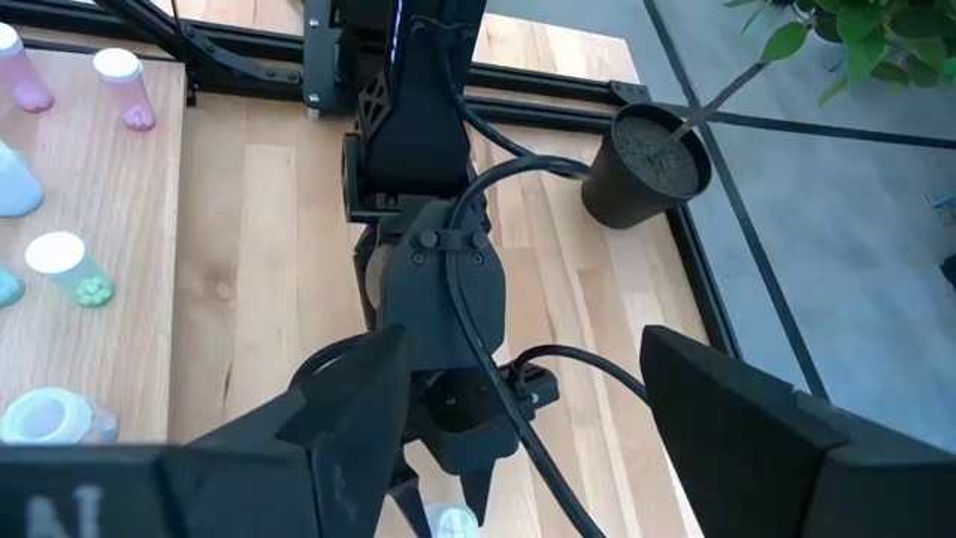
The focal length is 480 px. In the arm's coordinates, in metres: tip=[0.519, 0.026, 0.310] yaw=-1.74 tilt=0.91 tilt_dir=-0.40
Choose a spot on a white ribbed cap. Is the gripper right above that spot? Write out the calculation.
White ribbed cap: pixel (48, 417)
Going straight down, the gripper lands at: (380, 482)
Offset right in the image ~ -0.183 m
Offset up in the image ~ 0.014 m
Image right, in the arm's axes = (cos(yaw), sin(yaw)) = (cos(-1.74), sin(-1.74)) = (-0.168, -0.986)
Image up, in the arm's axes = (-sin(yaw), cos(yaw)) = (0.986, -0.168)
Move = offset right * image right + offset up * image up = -0.183 * (-0.168, -0.986) + 0.014 * (0.986, -0.168) = (0.045, 0.178) m
Target = tip + move = (0.519, 0.026) + (0.045, 0.178) = (0.564, 0.204) m
Distance to move = sqrt(0.045**2 + 0.178**2) = 0.184 m
Lined up (within 0.02 m)? 0.184 >= 0.02, so no
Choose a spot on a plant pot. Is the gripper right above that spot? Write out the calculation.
Plant pot: pixel (635, 187)
Going straight down, the gripper lands at: (380, 482)
Offset right in the image ~ 0.218 m
Offset up in the image ~ 0.275 m
Image right, in the arm's axes = (cos(yaw), sin(yaw)) = (cos(-1.74), sin(-1.74)) = (-0.168, -0.986)
Image up, in the arm's axes = (-sin(yaw), cos(yaw)) = (0.986, -0.168)
Move = offset right * image right + offset up * image up = 0.218 * (-0.168, -0.986) + 0.275 * (0.986, -0.168) = (0.235, -0.261) m
Target = tip + move = (0.519, 0.026) + (0.235, -0.261) = (0.754, -0.235) m
Distance to move = sqrt(0.235**2 + (-0.261)**2) = 0.351 m
Lined up (within 0.02 m)? 0.351 >= 0.02, so no
